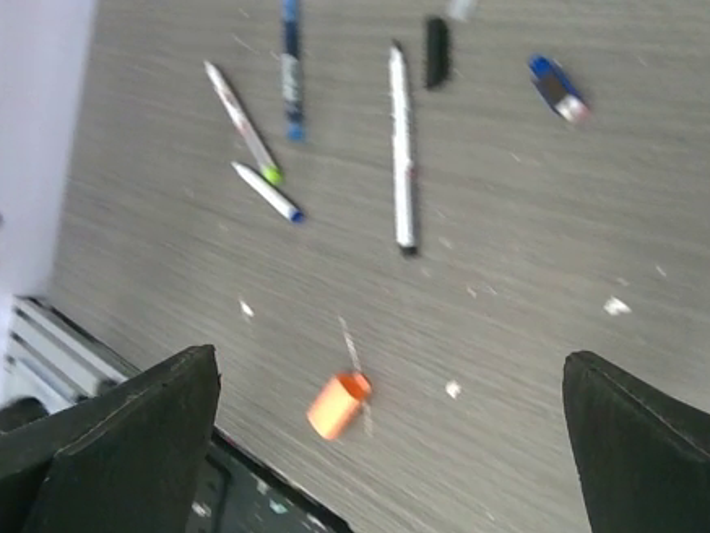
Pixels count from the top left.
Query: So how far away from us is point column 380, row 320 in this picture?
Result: 40.3 cm
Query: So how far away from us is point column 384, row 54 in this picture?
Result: 40.9 cm
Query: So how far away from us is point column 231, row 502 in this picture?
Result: 49.1 cm
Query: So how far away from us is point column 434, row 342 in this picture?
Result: 37.5 cm
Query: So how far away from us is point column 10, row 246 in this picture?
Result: 73.5 cm
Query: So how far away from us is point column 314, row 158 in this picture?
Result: 44.7 cm
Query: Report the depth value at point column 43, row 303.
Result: 74.8 cm
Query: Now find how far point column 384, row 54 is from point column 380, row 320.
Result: 16.9 cm
